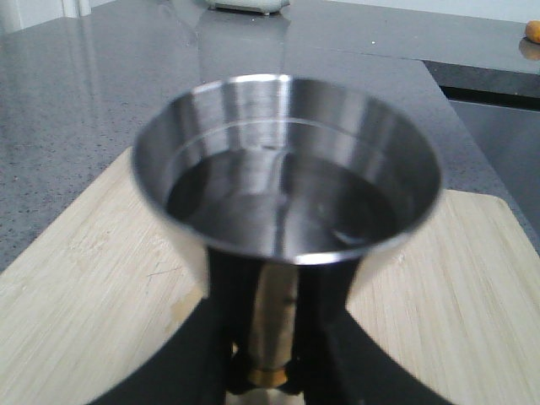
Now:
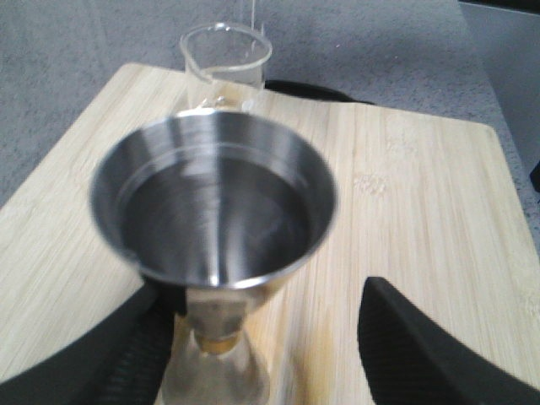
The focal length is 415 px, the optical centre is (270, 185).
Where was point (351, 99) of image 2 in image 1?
hidden
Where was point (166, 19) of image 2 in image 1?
hidden
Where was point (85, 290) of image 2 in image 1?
[75, 377]
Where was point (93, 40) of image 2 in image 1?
[99, 128]
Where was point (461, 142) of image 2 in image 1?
[474, 212]
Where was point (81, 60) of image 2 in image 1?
[86, 146]
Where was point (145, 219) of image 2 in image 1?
moved
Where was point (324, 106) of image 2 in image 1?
hidden
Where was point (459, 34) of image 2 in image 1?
[449, 120]
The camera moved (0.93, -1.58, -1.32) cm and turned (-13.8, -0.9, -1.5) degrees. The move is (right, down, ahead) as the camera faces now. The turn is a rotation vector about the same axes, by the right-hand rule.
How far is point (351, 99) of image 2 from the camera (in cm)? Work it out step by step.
Same point in image 1: hidden, so can't triangulate
Depth: about 34.4 cm
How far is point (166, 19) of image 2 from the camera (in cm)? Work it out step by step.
Same point in image 1: hidden, so can't triangulate
Depth: about 40.9 cm
